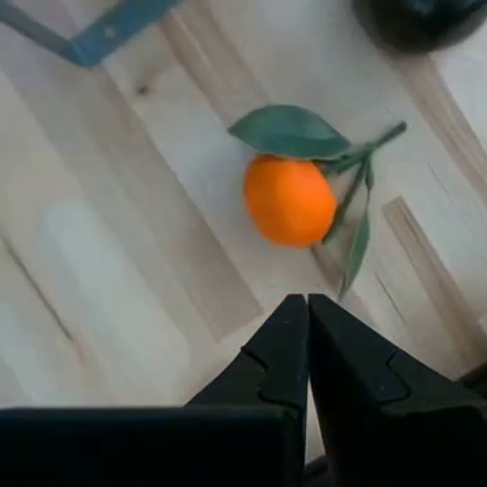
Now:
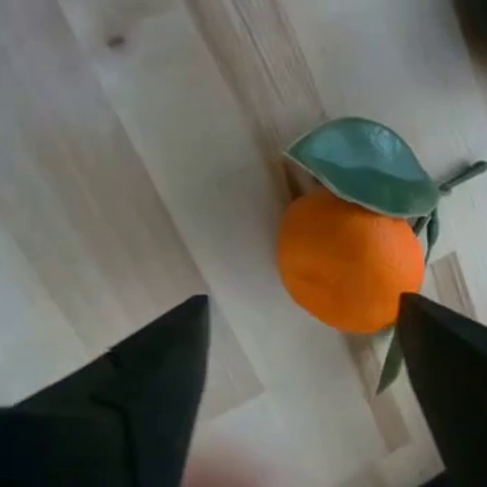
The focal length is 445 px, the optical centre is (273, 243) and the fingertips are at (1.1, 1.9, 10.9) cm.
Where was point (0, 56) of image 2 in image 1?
[84, 111]
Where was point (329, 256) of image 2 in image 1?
[264, 192]
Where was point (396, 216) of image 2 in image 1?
[300, 159]
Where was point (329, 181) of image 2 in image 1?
[255, 145]
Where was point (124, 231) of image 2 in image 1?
[161, 205]
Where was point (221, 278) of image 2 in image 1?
[225, 232]
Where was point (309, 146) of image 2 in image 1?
[245, 126]
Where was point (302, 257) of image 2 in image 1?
[254, 199]
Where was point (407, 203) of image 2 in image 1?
[316, 151]
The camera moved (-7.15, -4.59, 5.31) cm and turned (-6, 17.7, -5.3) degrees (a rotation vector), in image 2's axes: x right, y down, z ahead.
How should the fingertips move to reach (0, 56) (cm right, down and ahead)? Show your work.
Match in image 1: (84, 111)
Lens distortion: small
Corrected for the turn = (84, 111) rotated by (6, -17.7, 5.3) degrees = (-104, -6)
Shift in x = -104 − 0 = -104 px
Pixels from centre = -104 − 273 = -377 px
Depth = (focal length × move right − pixels from centre × move ahead) / shift = (445 × (-7.15) − (-377) × 5.31) / (-104) = (-3181.75 − (-2001.87)) / (-104) = -1179.88 / (-104) = 11.3 cm
Right of the camera = (x − centre x) × depth / focal length = (0 − 273) × 11.3 / 445 = -6.9 cm
Down from the camera = (y − centre y) × depth / focal length = (56 − 243) × 11.3 / 445 = -4.7 cm
Offset = (right, down, depth) − fingertips = (-6.9, -4.7, 11.3) − (1.1, 1.9, 10.9) = (-8.0, -6.6, 0.4) cm
Between the fingers? no
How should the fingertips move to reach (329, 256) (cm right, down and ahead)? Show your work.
Match in image 1: (264, 192)
Lens distortion: small
Corrected for the turn = (264, 192) rotated by (6, -17.7, 5.3) degrees = (127, 132)
Shift in x = 127 − 329 = -202 px
Pixels from centre = 127 − 273 = -146 px
Depth = (focal length × move right − pixels from centre × move ahead) / shift = (445 × (-7.15) − (-146) × 5.31) / (-202) = (-3181.75 − (-775.26)) / (-202) = -2406.49 / (-202) = 11.9 cm
Right of the camera = (x − centre x) × depth / focal length = (329 − 273) × 11.9 / 445 = 1.5 cm
Down from the camera = (y − centre y) × depth / focal length = (256 − 243) × 11.9 / 445 = 0.3 cm
Offset = (right, down, depth) − fingertips = (1.5, 0.3, 11.9) − (1.1, 1.9, 10.9) = (0.4, -1.6, 1.0) cm
Between the fingers? maybe
